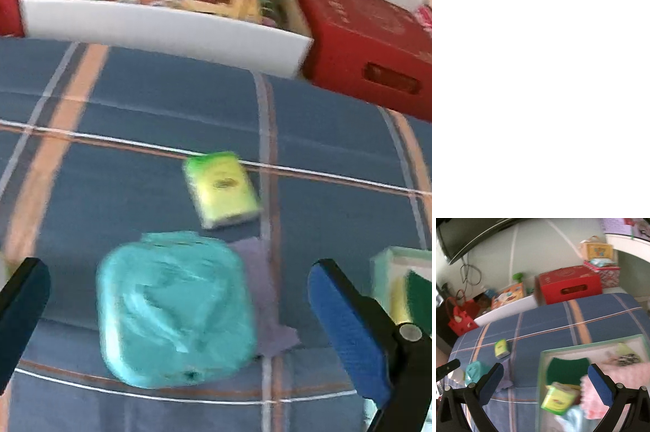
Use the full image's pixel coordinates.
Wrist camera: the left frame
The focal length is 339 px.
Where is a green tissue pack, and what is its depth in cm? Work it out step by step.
Position in the image: (223, 190)
Endpoints: (208, 153), (234, 224)
Size in the image = √((234 − 208)² + (224 − 153)²) = 76 px
True size ≈ 6.6 cm
Distance = focal length × true size / size in the image = 339 × 6.6 / 76 = 29.4 cm
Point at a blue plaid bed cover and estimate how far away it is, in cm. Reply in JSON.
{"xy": [124, 99], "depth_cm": 35.2}
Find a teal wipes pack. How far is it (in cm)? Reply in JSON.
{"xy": [176, 319], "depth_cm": 16.0}
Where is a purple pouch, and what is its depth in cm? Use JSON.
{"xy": [261, 286], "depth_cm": 25.7}
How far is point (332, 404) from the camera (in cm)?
20.6
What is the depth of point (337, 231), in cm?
29.9
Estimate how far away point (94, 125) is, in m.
0.33
